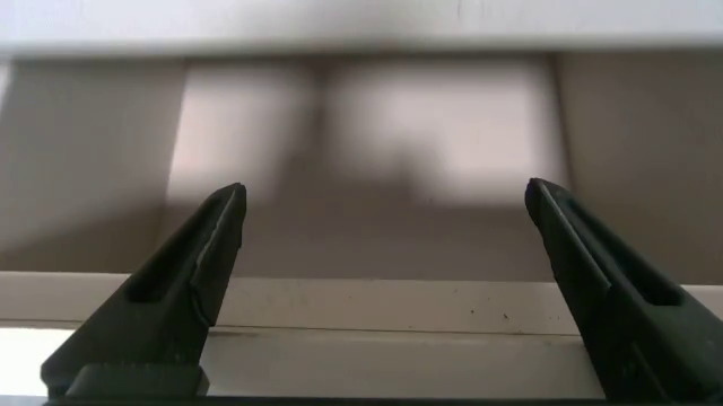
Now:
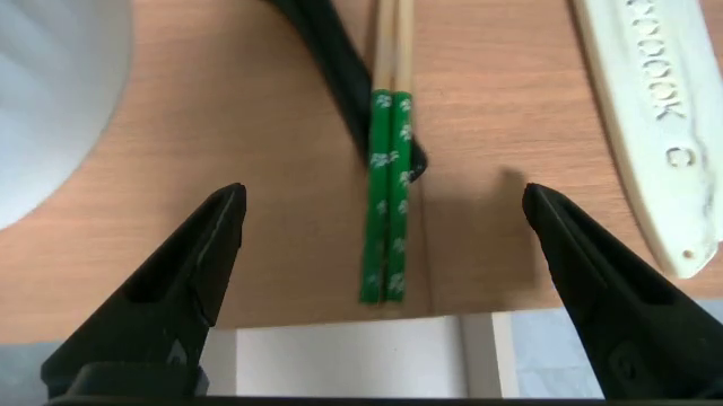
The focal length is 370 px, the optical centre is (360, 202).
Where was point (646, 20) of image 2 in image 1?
out of view
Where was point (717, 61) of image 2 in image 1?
out of view
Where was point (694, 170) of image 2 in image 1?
out of view
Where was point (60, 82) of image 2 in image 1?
out of view
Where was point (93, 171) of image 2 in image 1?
out of view
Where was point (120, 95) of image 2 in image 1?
out of view
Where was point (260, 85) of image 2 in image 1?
out of view
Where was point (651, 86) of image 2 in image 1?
out of view
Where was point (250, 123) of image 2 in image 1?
out of view
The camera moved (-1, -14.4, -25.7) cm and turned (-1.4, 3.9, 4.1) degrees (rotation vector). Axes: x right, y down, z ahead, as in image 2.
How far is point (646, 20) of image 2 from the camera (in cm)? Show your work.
In image 1: out of view, so can't triangulate
Depth by eye ≈ 15.5 cm
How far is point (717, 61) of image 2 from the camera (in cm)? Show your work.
In image 1: out of view, so can't triangulate
Depth by eye ≈ 15.5 cm
